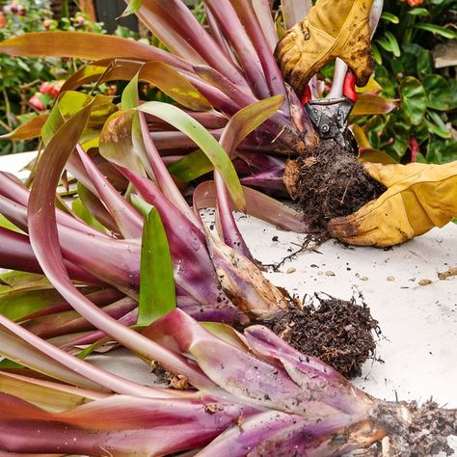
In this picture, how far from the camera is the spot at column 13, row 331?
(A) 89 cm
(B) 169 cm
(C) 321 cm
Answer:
A
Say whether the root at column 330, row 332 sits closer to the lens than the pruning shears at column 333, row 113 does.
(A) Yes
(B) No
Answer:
A
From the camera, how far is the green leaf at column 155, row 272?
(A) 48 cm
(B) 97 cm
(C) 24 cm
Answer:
B
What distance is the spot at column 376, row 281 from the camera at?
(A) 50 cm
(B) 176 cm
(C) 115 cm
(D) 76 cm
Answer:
C
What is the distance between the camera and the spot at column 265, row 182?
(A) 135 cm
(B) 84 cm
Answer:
A
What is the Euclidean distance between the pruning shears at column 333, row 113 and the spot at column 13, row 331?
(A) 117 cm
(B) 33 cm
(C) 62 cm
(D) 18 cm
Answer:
C
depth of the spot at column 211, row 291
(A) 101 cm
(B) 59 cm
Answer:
A
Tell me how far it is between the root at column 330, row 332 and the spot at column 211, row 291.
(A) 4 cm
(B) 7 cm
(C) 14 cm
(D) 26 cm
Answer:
C
